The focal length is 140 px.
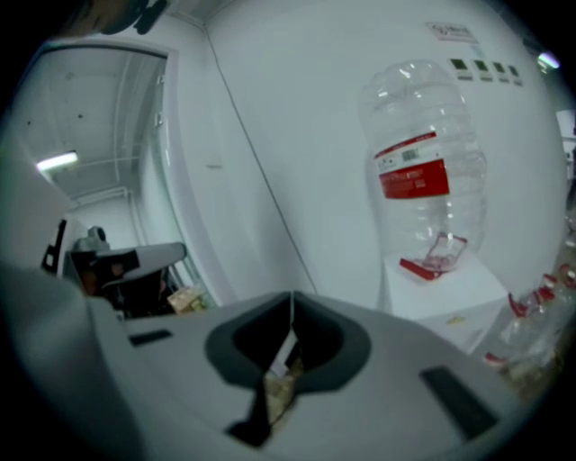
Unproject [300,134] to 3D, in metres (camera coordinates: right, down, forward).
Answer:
(0.036, -0.342, 0.442)

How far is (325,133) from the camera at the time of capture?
1.332ft

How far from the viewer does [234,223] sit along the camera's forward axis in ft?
2.110

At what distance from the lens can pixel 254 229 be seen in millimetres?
660

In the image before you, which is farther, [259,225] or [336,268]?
[259,225]

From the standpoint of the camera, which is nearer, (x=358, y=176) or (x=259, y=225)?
(x=358, y=176)

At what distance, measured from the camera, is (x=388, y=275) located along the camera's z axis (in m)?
0.331

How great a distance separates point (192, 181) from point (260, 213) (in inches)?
13.37

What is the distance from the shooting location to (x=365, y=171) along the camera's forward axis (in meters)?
0.392

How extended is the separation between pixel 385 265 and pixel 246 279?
0.610 meters

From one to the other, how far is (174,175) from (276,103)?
1.667 ft

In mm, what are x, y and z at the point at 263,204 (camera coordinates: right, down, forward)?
(-122, -102, 596)

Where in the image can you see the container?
(422,171)

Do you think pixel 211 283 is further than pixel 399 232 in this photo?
Yes

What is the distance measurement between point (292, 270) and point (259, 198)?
369 mm

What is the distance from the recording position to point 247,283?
0.641 meters

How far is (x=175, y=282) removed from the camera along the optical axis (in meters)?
2.284

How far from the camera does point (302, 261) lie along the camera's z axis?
1.941ft
